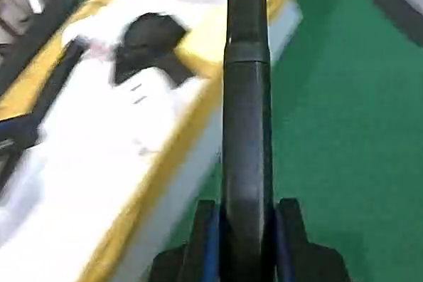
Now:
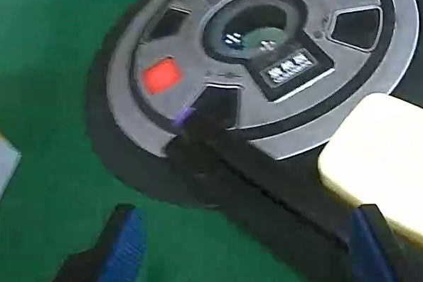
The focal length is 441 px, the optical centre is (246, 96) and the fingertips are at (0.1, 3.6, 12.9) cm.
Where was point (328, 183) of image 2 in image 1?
out of view
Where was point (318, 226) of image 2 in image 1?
out of view
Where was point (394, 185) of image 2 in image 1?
out of view
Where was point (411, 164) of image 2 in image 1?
out of view
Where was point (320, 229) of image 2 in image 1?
out of view
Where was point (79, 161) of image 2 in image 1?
[373, 26]
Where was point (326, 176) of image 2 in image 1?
out of view
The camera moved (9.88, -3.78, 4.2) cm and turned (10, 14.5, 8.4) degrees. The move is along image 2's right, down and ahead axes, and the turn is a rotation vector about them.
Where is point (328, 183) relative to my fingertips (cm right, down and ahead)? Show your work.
Match in image 1: out of view, so can't triangulate
Estimated depth ≈ 16.0 cm
Right of the camera = (x - centre x) · depth / focal length = (328 - 246) · 16.0 / 441 = 3.0 cm
Down from the camera = (y - centre y) · depth / focal length = (183 - 96) · 16.0 / 441 = 3.2 cm
From the fingertips = (right, down, depth) - fingertips = (3.0, 3.2, 16.0) - (0.1, 3.6, 12.9) = (2.9, -0.4, 3.1) cm
Is that point where the fingertips would close? no
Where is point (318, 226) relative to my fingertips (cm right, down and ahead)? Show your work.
Match in image 1: out of view, so can't triangulate
Estimated depth ≈ 16.1 cm
Right of the camera ≈ 2.7 cm
Down from the camera ≈ 4.9 cm
From the fingertips = (right, down, depth) - fingertips = (2.7, 4.9, 16.1) - (0.1, 3.6, 12.9) = (2.6, 1.3, 3.2) cm
Is that point where the fingertips would close? no
